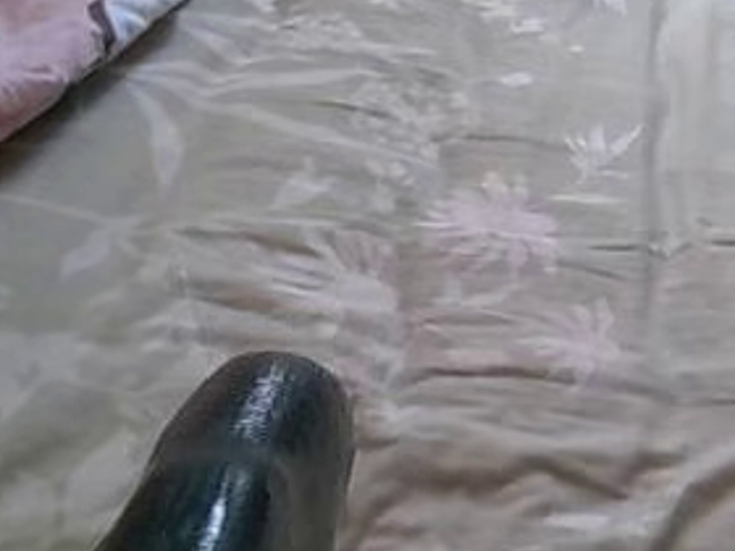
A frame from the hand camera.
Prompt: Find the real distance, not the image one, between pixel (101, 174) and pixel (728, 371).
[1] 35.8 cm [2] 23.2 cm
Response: [1]

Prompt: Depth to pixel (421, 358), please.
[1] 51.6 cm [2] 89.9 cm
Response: [1]

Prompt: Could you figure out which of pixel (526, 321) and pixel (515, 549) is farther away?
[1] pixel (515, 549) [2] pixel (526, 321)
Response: [2]

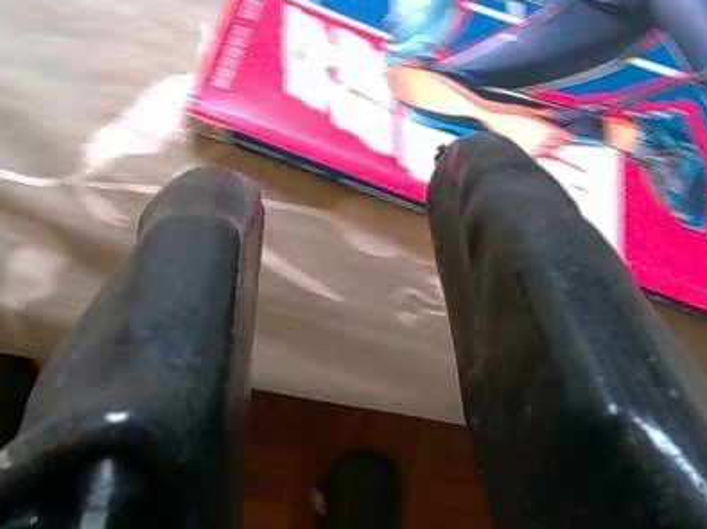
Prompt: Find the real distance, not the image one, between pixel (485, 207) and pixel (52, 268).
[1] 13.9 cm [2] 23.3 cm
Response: [2]

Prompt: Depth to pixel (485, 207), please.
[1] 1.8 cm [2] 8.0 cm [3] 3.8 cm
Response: [2]

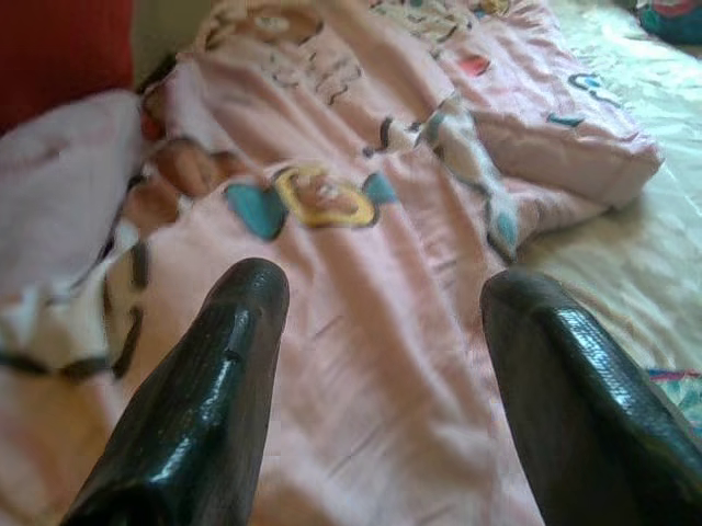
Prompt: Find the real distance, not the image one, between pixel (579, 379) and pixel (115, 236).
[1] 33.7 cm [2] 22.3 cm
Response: [1]

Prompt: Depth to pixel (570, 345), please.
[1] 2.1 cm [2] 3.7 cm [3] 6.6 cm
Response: [3]

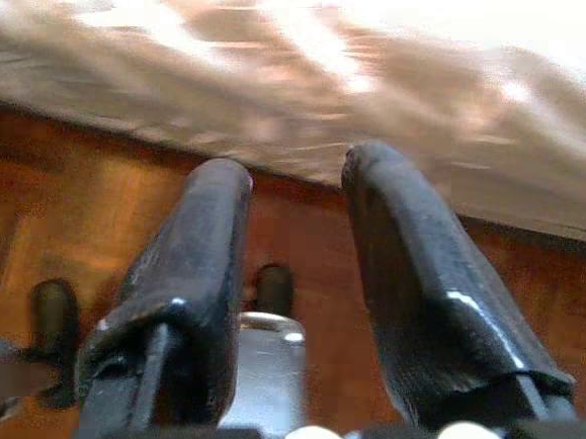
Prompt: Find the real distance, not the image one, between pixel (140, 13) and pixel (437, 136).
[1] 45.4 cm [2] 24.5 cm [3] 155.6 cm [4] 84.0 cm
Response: [2]

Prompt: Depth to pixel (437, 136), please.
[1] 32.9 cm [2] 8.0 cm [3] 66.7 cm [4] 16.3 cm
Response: [1]

